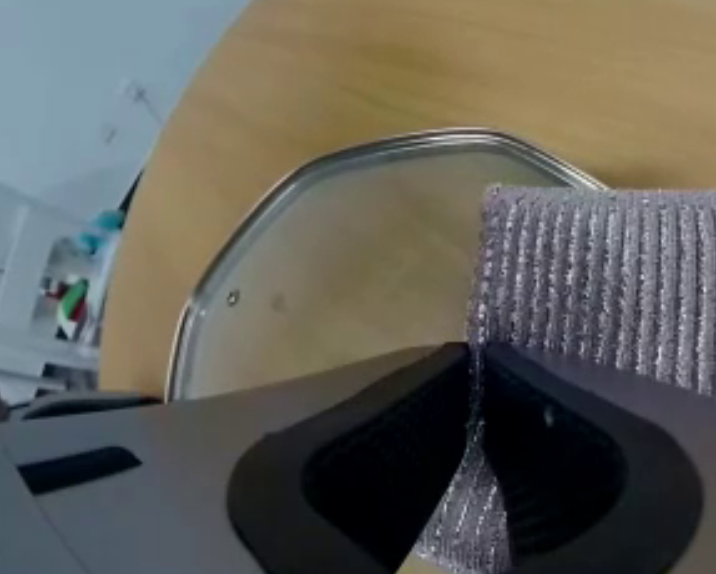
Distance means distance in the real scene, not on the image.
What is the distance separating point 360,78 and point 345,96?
1.6 cm

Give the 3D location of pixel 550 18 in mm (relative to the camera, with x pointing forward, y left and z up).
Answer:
(151, -100, 143)

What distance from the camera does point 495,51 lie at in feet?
0.555

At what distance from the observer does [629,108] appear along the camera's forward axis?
12.2 cm

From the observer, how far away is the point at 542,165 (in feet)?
0.465

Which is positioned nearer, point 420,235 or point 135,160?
point 420,235

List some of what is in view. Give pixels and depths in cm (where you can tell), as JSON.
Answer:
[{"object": "sponge", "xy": [639, 290]}, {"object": "lid", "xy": [323, 265], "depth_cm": 20.4}]

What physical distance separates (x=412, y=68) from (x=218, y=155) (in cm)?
17.9

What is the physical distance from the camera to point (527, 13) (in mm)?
160

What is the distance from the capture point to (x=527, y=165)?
5.76 inches

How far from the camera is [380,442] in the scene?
0.279 feet

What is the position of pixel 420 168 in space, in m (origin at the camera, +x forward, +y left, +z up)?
(0.180, -0.029, 0.058)

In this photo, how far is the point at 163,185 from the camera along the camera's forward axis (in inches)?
13.64

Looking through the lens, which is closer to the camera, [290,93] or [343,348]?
[343,348]

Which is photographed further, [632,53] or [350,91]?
[350,91]

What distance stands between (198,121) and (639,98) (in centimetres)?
36.7

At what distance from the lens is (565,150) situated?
0.139 meters

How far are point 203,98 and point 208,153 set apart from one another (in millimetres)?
88
